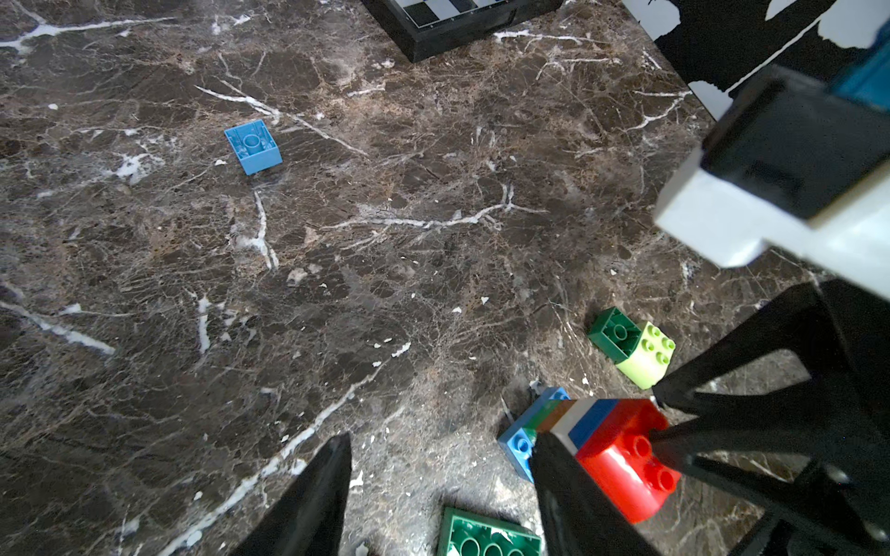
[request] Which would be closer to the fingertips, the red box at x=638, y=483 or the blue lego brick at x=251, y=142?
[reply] The red box.
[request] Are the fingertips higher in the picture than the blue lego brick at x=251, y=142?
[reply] No.
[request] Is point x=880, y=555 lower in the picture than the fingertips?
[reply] Yes.
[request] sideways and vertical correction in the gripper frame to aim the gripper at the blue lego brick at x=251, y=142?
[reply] 0.161 m left, then 0.058 m up.
